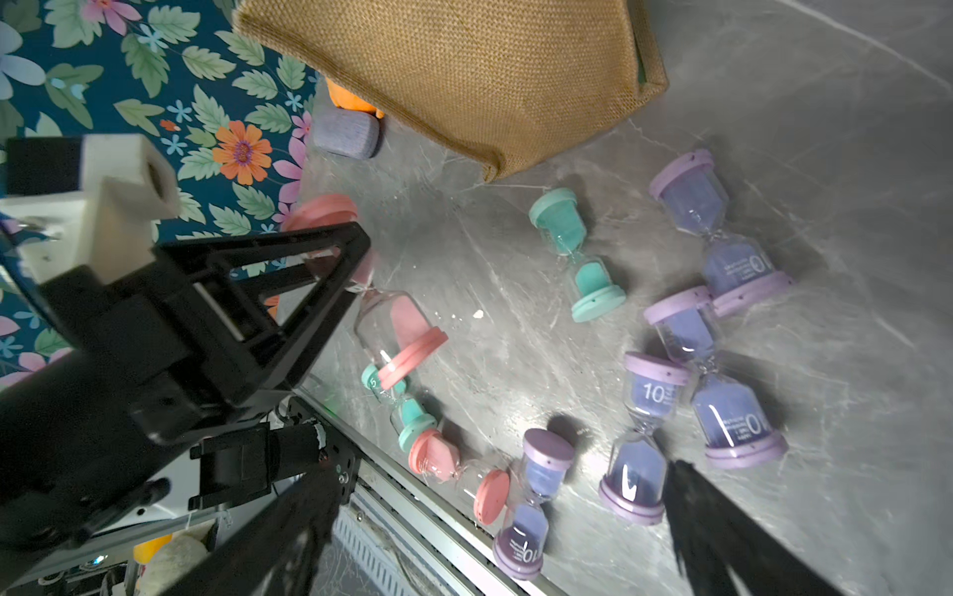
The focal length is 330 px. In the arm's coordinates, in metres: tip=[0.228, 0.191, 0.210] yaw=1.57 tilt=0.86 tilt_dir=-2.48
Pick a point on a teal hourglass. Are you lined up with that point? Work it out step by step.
Teal hourglass: pixel (577, 258)
Spot straight below the gripper: (635, 408)
Offset right in the picture ≈ -0.050 m
Offset up in the picture ≈ 0.114 m
Picture right, in the arm's axes = (cos(yaw), sin(yaw)) = (cos(1.57), sin(1.57)) = (0.001, 1.000)
Picture up, in the arm's axes = (-sin(yaw), cos(yaw)) = (-1.000, 0.001)
Move = offset right · picture right + offset up · picture up = -0.050 · (0.001, 1.000) + 0.114 · (-1.000, 0.001) = (-0.114, -0.050) m
Goal = tip + move = (0.228, 0.191) + (-0.114, -0.050) = (0.114, 0.141) m
Distance to move = √((-0.114)² + (-0.050)²) = 0.124 m
Lined up (within 0.02 m)? 0.124 ≥ 0.02, so no
